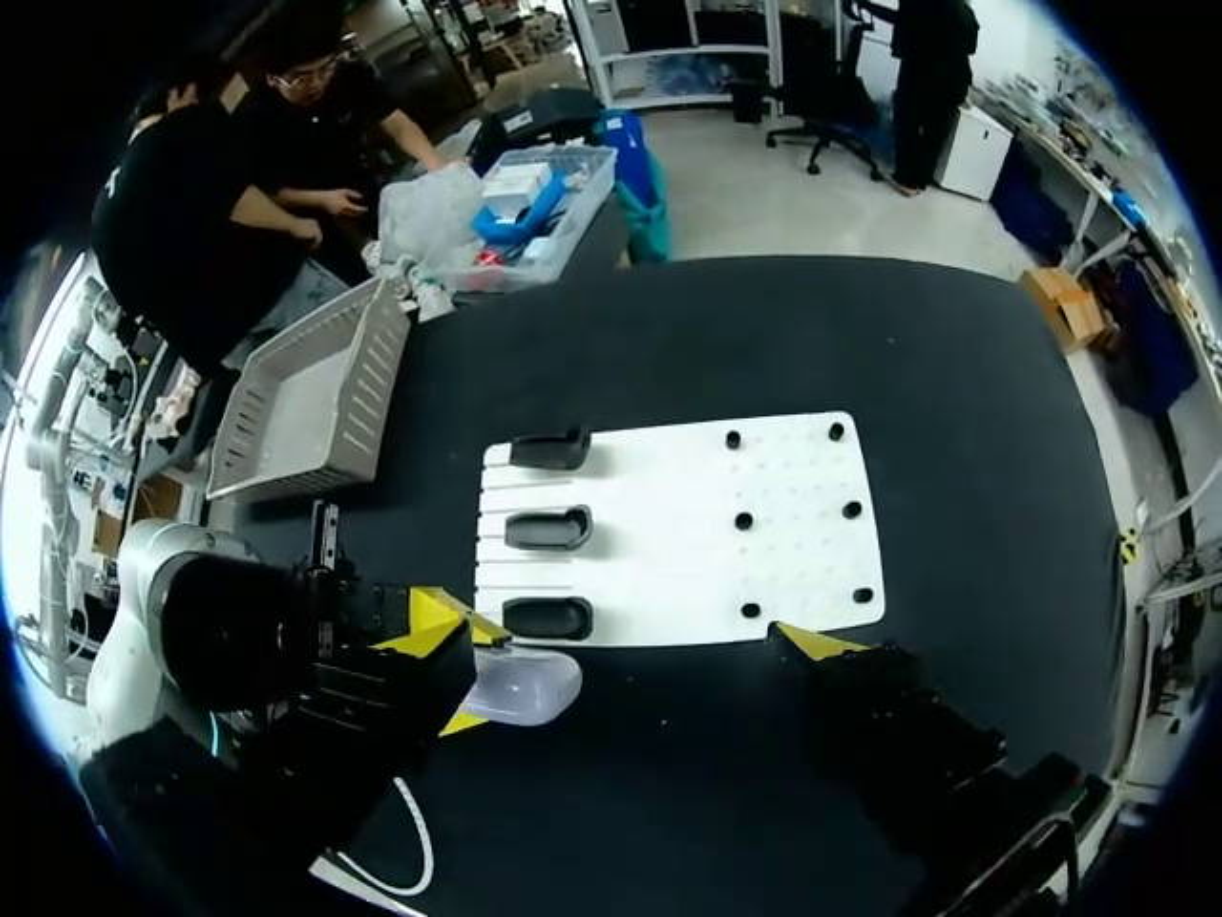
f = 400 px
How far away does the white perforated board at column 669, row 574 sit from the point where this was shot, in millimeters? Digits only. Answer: 266
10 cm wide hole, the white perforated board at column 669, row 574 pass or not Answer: Nope
